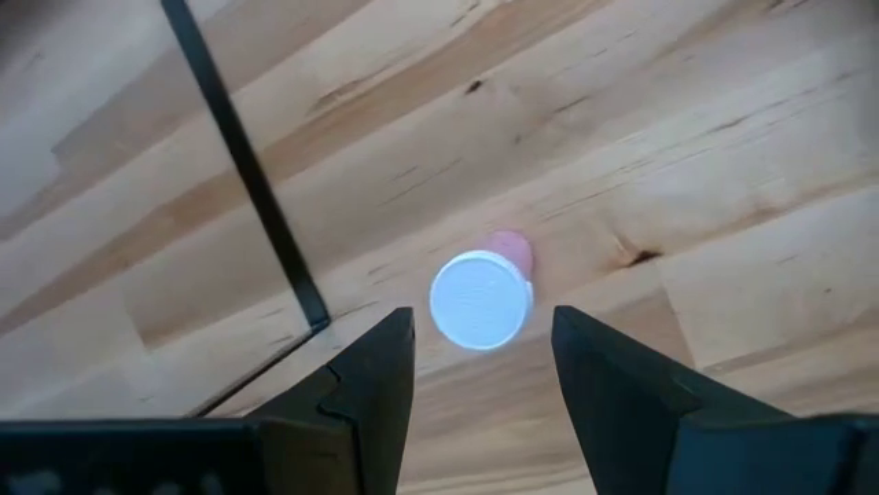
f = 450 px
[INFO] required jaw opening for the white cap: 27 millimeters
